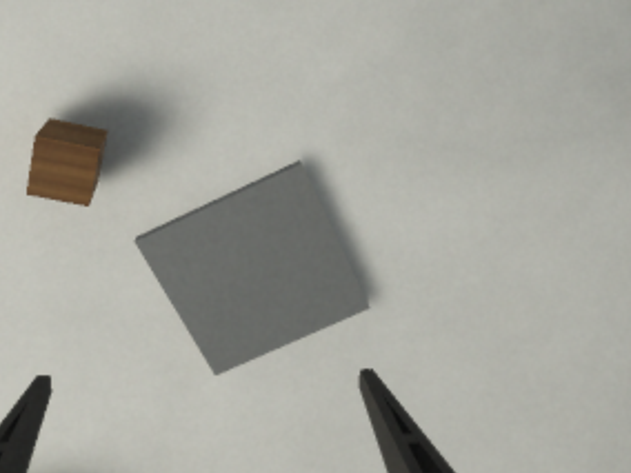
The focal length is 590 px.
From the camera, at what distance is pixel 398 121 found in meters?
0.223

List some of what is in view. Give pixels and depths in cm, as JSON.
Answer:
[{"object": "cube", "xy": [65, 163], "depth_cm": 18.2}, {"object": "tile", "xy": [254, 269], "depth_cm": 23.5}]

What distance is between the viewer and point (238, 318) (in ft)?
0.798

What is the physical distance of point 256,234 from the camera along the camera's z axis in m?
0.228

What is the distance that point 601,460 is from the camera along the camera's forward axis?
32.1cm

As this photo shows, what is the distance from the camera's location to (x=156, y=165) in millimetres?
211

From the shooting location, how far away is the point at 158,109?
20.2 cm
